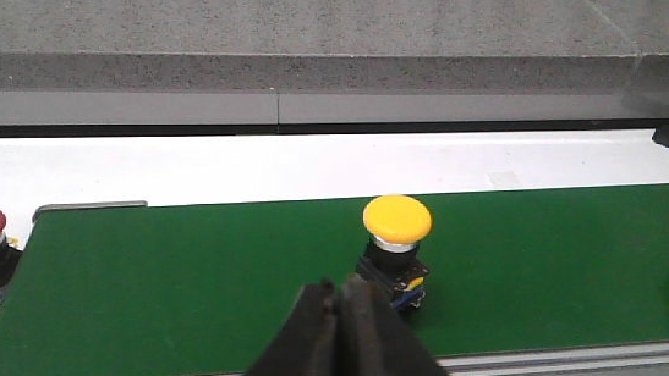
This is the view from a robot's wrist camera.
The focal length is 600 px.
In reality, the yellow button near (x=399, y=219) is 3.7cm wide.
